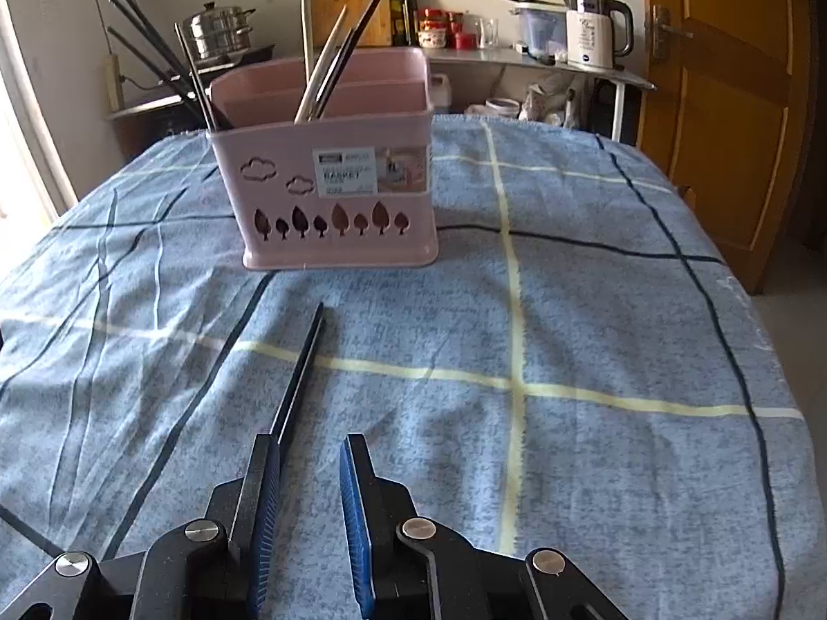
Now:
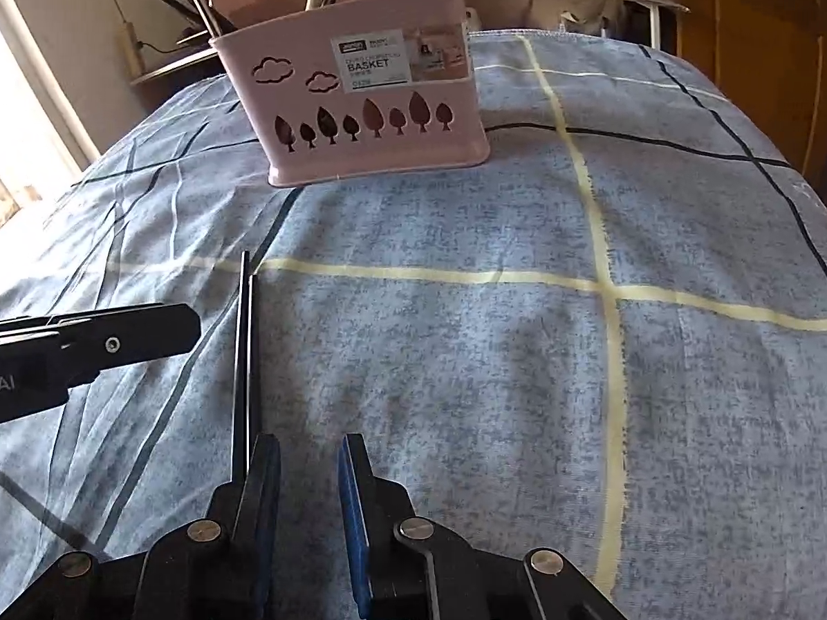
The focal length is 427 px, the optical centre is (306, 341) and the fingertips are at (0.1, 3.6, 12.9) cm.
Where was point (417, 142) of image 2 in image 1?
[376, 243]
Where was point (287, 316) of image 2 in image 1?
[259, 393]
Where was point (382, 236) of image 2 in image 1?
[338, 330]
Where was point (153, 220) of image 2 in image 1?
[137, 285]
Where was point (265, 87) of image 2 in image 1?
[251, 183]
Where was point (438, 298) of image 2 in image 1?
[380, 388]
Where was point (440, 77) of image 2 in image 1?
[402, 190]
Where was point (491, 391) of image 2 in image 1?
[416, 466]
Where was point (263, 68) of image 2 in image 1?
[251, 166]
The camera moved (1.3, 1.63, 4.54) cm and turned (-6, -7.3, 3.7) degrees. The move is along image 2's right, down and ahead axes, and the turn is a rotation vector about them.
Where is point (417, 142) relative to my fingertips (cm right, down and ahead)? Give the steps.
In image 1: (376, 243)
Lens distortion: too large to triangulate
Estimated depth: about 22.7 cm
Right of the camera: about 6.6 cm
Down from the camera: about -11.8 cm
From the fingertips = (right, down, depth) - fingertips = (6.6, -11.8, 22.7) - (0.1, 3.6, 12.9) = (6.5, -15.4, 9.8) cm
Between the fingers? no
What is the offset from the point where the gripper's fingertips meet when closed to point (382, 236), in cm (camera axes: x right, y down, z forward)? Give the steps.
In image 1: (338, 330)
Lens distortion: too large to triangulate
Estimated depth: about 20.3 cm
Right of the camera: about 3.7 cm
Down from the camera: about -5.2 cm
From the fingertips = (right, down, depth) - fingertips = (3.7, -5.2, 20.3) - (0.1, 3.6, 12.9) = (3.6, -8.8, 7.4) cm
Between the fingers? no
